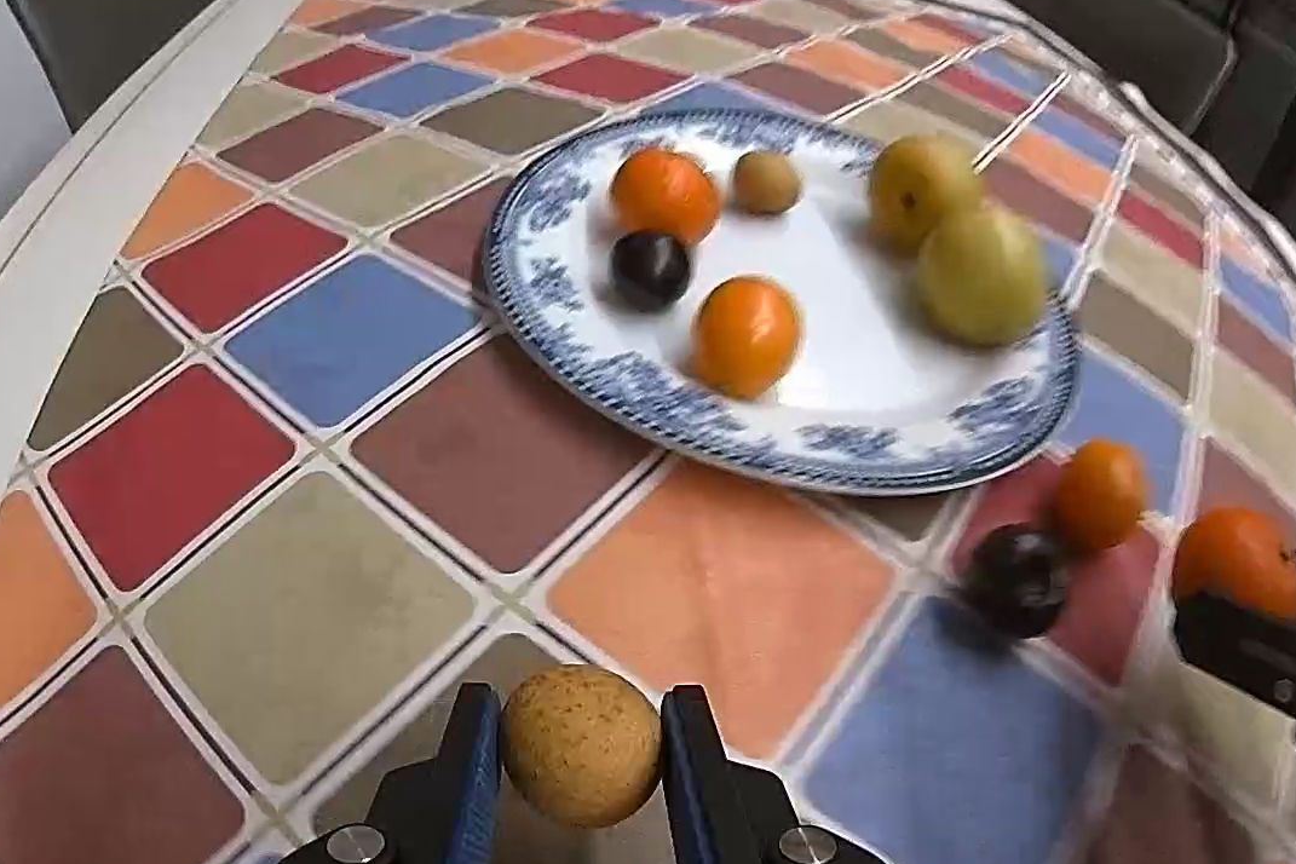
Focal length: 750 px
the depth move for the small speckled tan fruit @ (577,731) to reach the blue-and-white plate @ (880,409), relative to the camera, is farther
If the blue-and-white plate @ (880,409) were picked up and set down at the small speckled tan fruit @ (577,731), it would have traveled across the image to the left.
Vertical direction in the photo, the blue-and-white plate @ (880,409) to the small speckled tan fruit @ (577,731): down.
